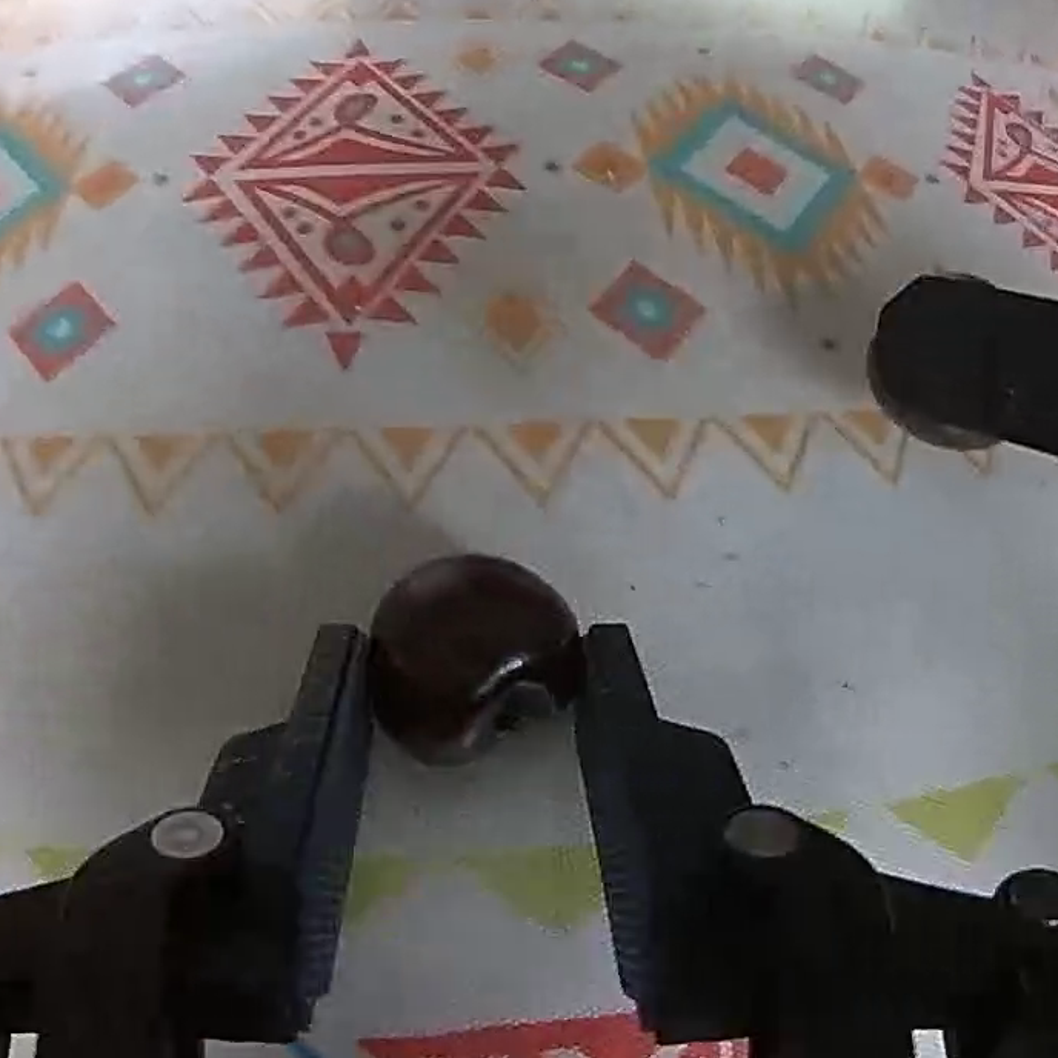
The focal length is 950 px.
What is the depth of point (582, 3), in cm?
25.6
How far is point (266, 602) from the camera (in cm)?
13.8
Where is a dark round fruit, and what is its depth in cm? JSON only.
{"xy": [469, 657], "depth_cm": 11.3}
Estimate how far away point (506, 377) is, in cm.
16.7
